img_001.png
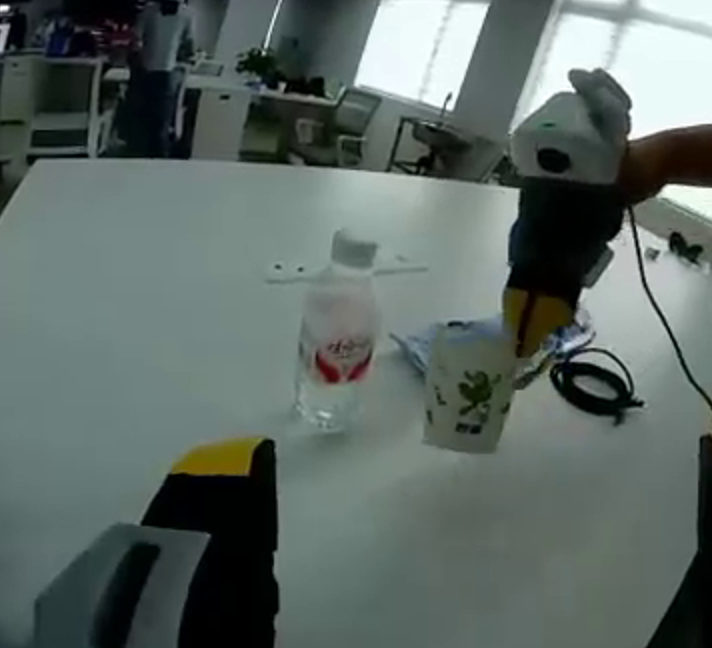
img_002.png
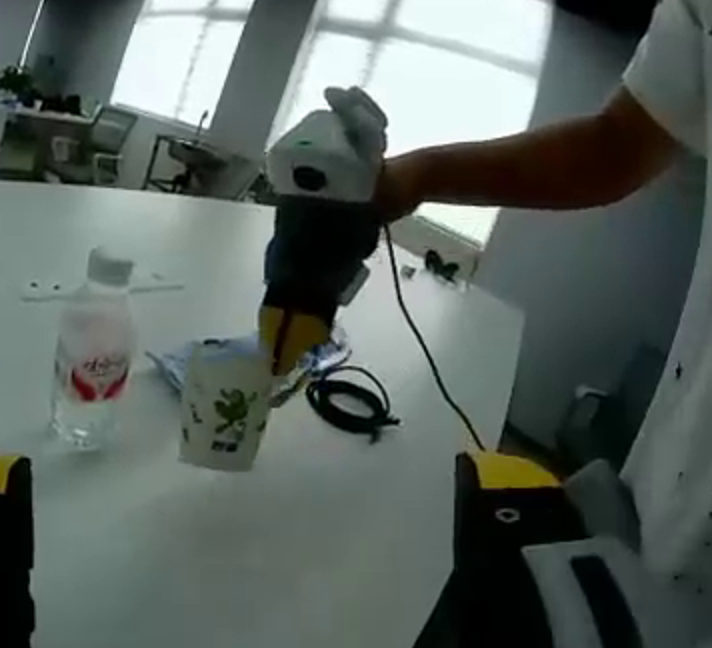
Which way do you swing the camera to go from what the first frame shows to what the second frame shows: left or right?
Right.

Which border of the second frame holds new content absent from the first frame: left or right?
Right.

